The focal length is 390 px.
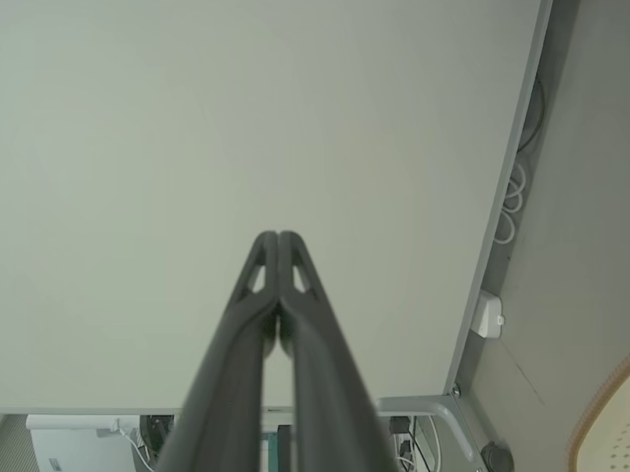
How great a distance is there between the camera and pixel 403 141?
0.661 metres

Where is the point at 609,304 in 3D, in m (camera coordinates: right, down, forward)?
(0.432, 0.101, 0.591)

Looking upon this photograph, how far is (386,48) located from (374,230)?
1.030ft

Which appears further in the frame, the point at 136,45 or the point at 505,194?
the point at 505,194

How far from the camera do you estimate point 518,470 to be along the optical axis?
2.657 ft

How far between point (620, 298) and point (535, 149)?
0.305 meters

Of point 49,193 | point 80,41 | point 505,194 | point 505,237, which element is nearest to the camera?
point 80,41

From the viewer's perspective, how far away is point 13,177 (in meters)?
0.601

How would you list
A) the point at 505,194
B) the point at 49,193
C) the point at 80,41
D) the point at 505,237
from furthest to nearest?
the point at 505,237
the point at 505,194
the point at 49,193
the point at 80,41

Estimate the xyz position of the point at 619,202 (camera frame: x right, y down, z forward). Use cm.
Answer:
(43.2, -4.9, 56.7)

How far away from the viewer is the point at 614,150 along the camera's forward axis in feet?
1.872

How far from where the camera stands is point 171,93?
57.7 cm

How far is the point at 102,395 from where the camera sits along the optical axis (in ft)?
2.803

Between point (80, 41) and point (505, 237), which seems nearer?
point (80, 41)

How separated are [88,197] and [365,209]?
49.5 cm

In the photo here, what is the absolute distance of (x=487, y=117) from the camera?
0.661m

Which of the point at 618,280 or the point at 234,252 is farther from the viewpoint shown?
the point at 234,252

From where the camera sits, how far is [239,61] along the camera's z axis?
56.8cm

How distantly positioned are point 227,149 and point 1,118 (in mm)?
363

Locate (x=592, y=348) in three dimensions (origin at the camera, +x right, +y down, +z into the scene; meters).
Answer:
(0.428, 0.175, 0.621)

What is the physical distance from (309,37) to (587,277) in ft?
1.871

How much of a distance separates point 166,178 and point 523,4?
2.061 ft

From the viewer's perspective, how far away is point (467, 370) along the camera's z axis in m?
1.022
